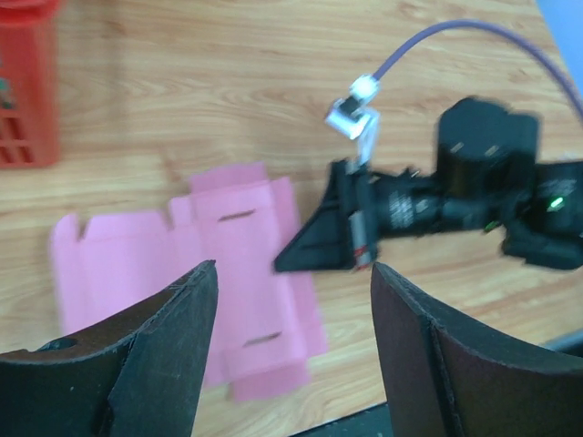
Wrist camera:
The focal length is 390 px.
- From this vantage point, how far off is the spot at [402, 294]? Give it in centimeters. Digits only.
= 10.9
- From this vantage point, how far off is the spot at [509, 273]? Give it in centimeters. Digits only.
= 53.3
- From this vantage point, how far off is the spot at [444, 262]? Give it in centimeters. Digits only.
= 50.1
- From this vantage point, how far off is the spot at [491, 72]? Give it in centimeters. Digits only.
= 67.1
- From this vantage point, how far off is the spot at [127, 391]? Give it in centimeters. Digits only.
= 7.0
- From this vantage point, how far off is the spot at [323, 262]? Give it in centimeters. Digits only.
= 36.8
